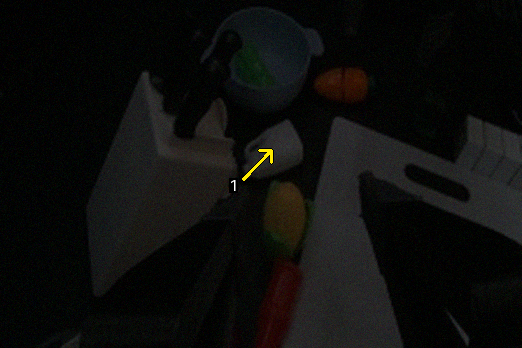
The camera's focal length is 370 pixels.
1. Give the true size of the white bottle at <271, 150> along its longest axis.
6.7 cm
